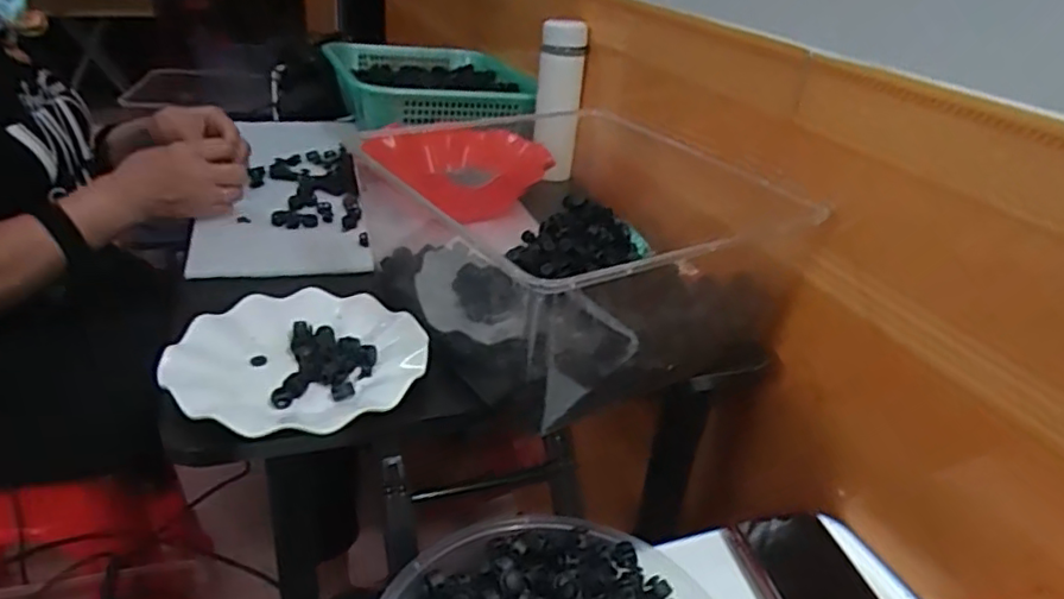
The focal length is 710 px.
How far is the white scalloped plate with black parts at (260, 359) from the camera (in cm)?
55.0
